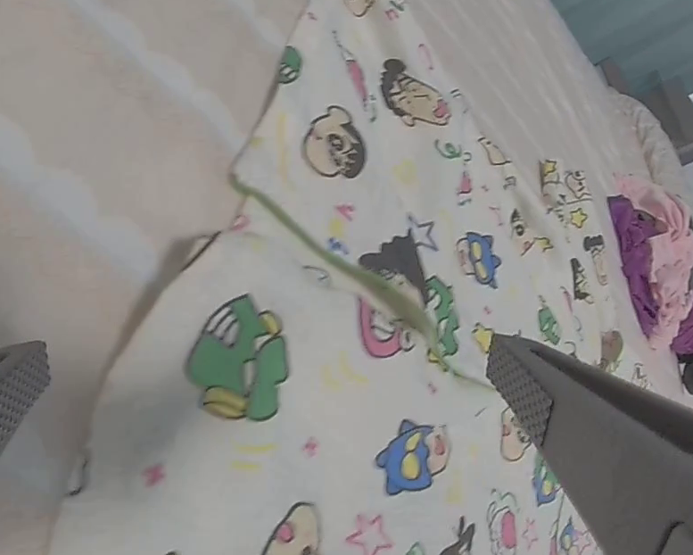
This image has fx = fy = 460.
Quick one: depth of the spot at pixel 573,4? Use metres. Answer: 1.454 m.
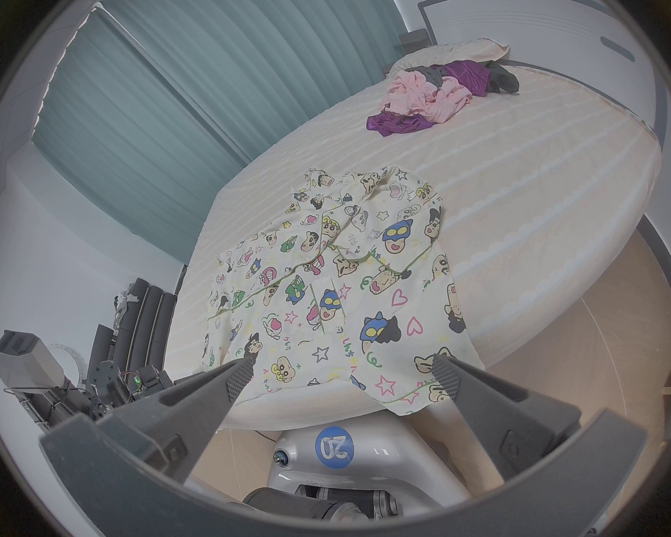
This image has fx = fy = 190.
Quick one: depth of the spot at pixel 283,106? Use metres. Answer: 1.170 m.
